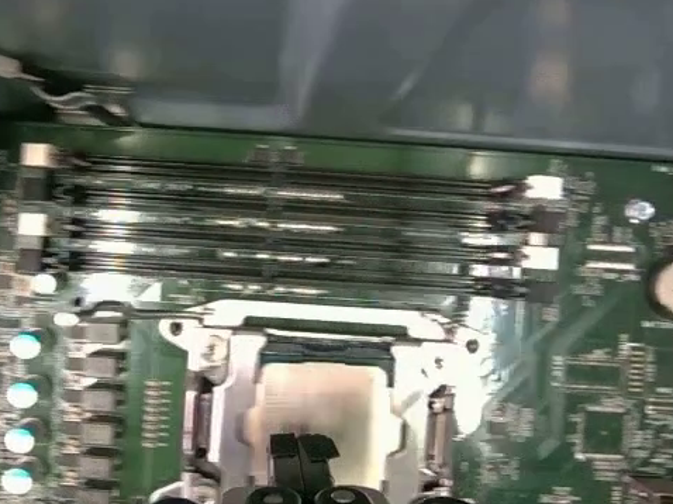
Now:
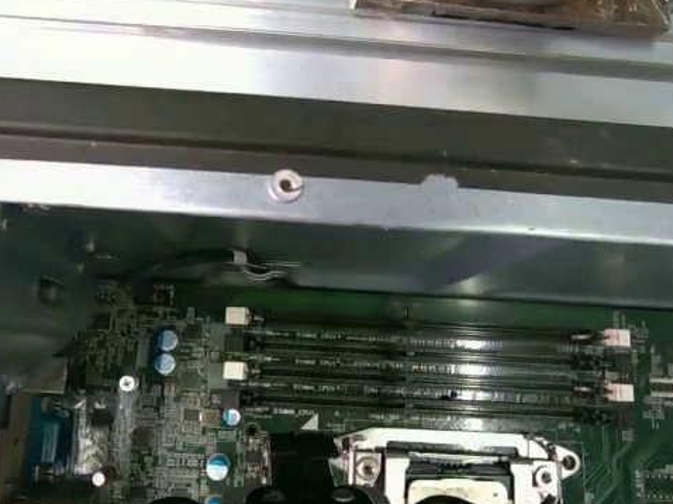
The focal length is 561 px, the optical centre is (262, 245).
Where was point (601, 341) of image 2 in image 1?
[526, 193]
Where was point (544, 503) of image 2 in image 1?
[433, 392]
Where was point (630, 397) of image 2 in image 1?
[553, 265]
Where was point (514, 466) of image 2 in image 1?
[400, 348]
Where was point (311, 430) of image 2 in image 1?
[152, 302]
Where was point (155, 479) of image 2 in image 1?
out of view
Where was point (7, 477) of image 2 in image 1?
out of view
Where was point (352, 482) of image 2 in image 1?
[195, 363]
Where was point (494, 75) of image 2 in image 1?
out of view
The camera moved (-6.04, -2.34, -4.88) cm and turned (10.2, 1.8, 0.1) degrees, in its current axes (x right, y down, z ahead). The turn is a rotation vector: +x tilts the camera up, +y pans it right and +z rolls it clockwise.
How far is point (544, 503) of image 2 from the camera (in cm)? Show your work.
Same point in image 1: (433, 392)
Lens distortion: small
Corrected for the turn = (433, 392) rotated by (-10.2, -1.8, -0.1) degrees = (425, 503)
Disparity in x = 425 - 544 = -119 px
Pixels from centre = 425 - 262 = 163 px
Depth = (focal length * move right - pixels from centre * move ahead) / disparity = (561 * (-6.04) - 163 * (-4.88)) / (-119) = (-3388.44 - (-795.44)) / (-119) = -2593 / (-119) = 21.8 cm
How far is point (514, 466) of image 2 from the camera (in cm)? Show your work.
Same point in image 1: (400, 348)
Lens distortion: small
Corrected for the turn = (400, 348) rotated by (-10.2, -1.8, -0.1) degrees = (388, 454)
Disparity in x = 388 - 514 = -126 px
Pixels from centre = 388 - 262 = 126 px
Depth = (focal length * move right - pixels from centre * move ahead) / disparity = (561 * (-6.04) - 126 * (-4.88)) / (-126) = (-3388.44 - (-614.88)) / (-126) = -2773.56 / (-126) = 22.0 cm
